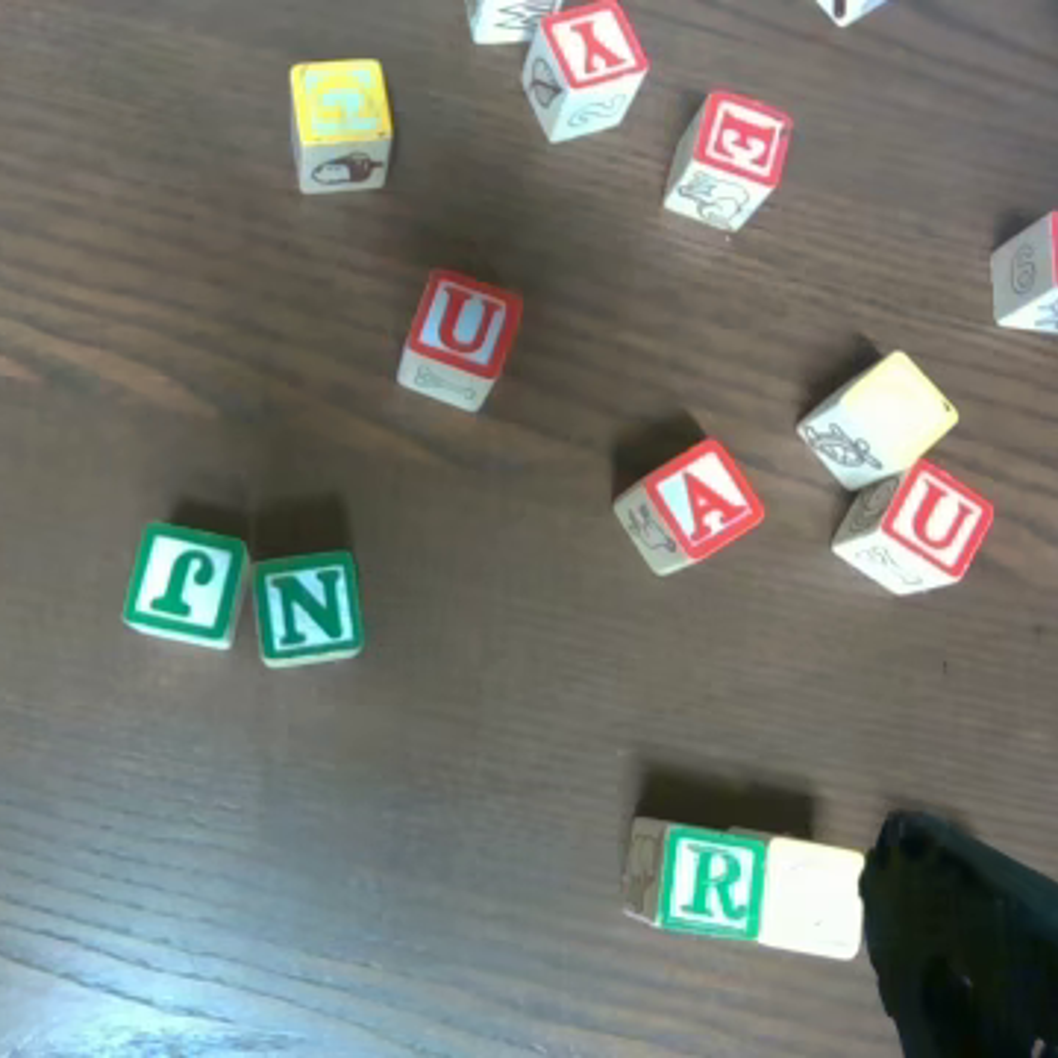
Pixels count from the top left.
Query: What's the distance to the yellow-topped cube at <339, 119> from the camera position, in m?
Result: 0.308 meters or so.
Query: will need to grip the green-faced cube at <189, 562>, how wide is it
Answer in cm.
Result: 3.1 centimeters, roughly.
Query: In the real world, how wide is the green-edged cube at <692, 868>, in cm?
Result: Around 3.8 centimeters across.
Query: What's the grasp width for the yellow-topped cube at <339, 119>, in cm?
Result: Somewhere near 3.1 centimeters.
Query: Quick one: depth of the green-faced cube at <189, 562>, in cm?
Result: It's 27.4 centimeters away.
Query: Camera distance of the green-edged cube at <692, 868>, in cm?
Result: Roughly 27.0 centimeters.
